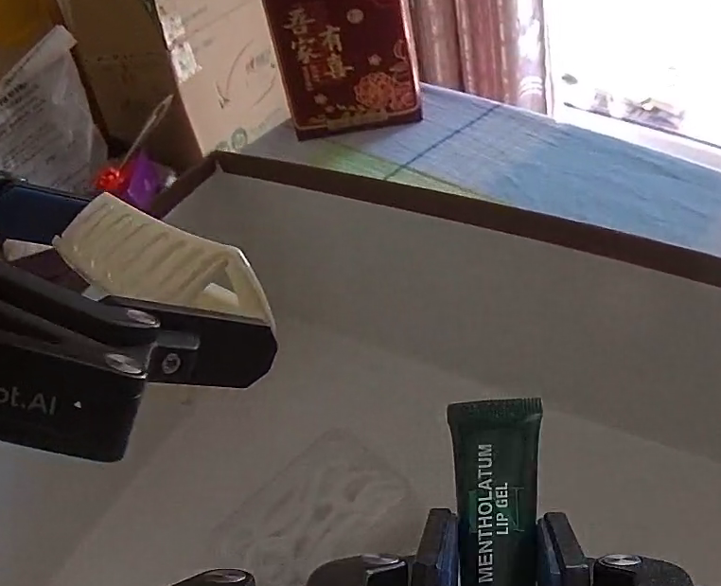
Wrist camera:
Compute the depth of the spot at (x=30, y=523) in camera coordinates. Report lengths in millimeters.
about 291 millimeters
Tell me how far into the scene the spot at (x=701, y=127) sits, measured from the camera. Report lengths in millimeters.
about 1333 millimeters
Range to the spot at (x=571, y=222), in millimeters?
about 251 millimeters
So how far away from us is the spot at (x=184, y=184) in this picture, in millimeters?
about 346 millimeters
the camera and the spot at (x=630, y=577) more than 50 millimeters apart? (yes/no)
yes
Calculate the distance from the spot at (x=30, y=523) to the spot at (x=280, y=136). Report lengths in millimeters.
about 389 millimeters
